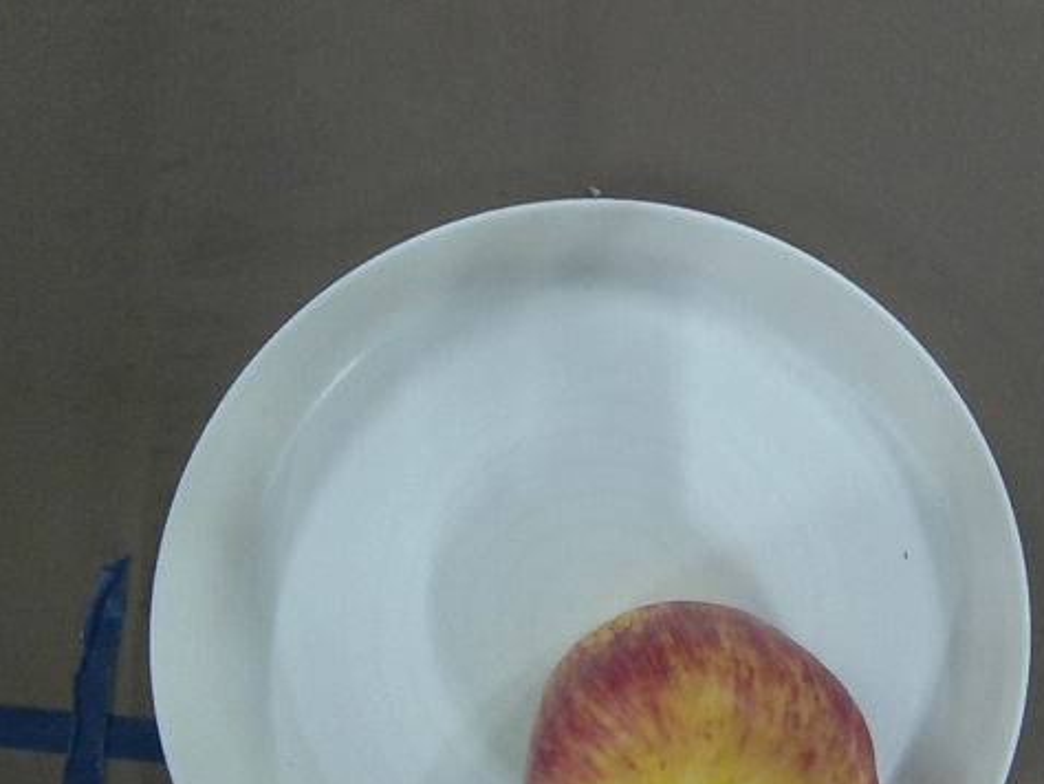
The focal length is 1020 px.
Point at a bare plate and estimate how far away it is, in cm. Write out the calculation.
Pixel: (558, 415)
Opposite edges: (155, 591), (1025, 591)
Apparent span = 1025 - 155 = 870 px
True span ≈ 18.2 cm
Distance = focal length × true span / apparent span = 1020 × 18.2 / 870 = 21.3 cm
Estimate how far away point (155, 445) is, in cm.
23.0
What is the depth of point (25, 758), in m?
0.230
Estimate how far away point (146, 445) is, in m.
0.230
